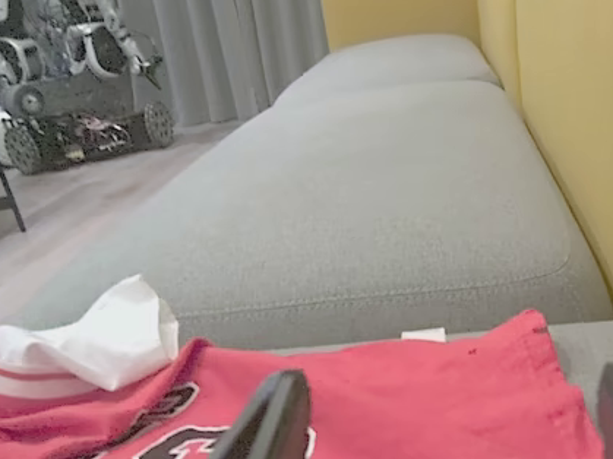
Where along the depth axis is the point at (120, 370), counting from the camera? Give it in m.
0.393 m
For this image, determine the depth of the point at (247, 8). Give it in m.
3.792 m
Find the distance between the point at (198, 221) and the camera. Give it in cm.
78.5 cm
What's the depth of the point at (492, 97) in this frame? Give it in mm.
1353 mm
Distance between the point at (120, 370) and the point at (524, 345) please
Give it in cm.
21.0 cm
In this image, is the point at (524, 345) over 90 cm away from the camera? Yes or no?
no
